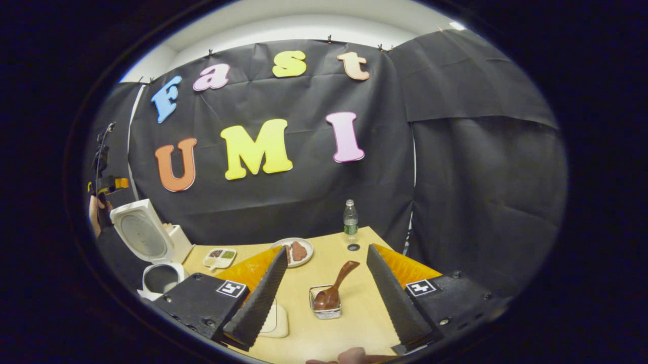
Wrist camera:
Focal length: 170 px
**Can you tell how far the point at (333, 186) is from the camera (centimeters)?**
about 86.1 cm

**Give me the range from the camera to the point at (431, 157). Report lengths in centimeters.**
about 80.1 cm

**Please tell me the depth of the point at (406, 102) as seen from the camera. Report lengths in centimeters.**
about 87.7 cm

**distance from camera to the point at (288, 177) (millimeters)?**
about 811 mm

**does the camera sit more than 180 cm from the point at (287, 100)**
nope

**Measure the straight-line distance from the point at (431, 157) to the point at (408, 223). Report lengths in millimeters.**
about 526 mm

